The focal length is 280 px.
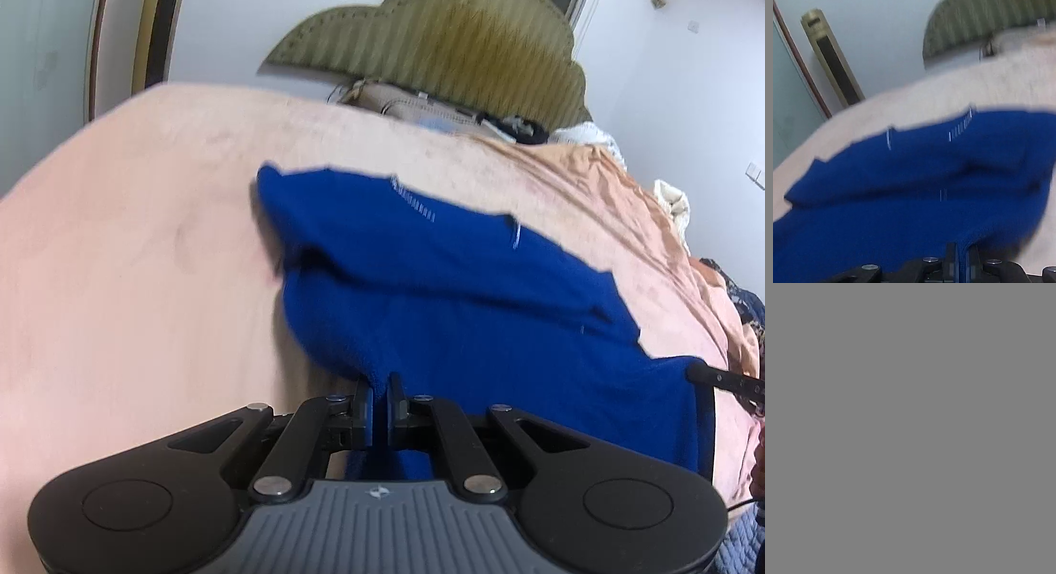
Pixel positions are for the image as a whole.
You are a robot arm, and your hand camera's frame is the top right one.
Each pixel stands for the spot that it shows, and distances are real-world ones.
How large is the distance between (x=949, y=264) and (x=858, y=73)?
174.2cm

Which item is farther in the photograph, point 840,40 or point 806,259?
point 840,40

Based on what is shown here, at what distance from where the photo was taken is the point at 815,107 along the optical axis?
177.1 cm

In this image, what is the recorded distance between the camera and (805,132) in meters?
1.589

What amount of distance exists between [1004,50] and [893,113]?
2.192ft

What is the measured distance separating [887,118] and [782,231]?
37.0 centimetres

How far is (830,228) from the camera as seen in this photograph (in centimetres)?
30.7

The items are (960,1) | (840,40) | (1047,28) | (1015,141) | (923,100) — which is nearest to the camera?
(1015,141)

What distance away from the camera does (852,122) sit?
2.612ft

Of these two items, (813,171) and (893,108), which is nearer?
(813,171)

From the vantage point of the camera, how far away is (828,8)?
1556 millimetres

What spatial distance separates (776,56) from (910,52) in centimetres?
83.7

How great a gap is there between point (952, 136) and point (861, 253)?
0.755 feet

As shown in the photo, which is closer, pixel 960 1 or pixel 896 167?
pixel 896 167

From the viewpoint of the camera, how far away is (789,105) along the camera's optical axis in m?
1.525

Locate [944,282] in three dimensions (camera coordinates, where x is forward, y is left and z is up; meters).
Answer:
(0.085, -0.009, -0.048)

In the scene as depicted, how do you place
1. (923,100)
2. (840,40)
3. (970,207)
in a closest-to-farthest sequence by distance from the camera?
(970,207) → (923,100) → (840,40)

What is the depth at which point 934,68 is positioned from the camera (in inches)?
64.91

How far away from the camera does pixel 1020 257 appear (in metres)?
0.179

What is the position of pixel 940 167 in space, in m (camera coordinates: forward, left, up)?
(0.324, -0.030, -0.031)

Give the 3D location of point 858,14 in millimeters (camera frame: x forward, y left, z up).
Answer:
(1555, 365, 783)

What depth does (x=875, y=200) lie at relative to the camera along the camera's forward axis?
343 millimetres

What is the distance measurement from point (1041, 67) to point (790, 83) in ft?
4.914
